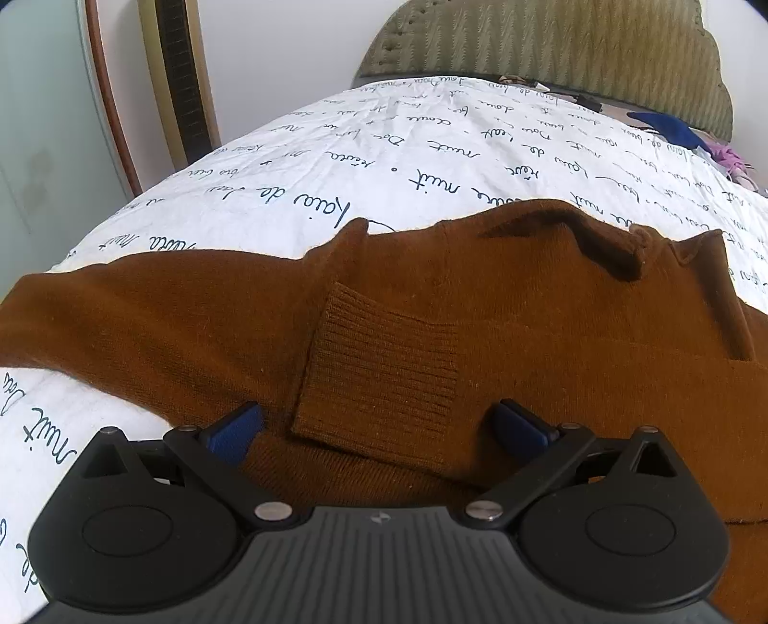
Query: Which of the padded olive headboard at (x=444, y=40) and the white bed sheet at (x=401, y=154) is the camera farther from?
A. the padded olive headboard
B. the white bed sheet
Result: A
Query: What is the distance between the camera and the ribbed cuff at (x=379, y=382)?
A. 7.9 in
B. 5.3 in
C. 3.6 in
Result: B
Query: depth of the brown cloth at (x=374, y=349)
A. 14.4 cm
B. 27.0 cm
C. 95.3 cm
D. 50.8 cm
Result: A
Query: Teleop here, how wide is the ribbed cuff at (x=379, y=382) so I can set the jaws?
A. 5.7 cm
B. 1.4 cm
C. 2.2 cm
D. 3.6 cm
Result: A
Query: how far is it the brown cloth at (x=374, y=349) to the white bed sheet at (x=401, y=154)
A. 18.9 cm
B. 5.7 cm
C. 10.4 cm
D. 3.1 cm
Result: A
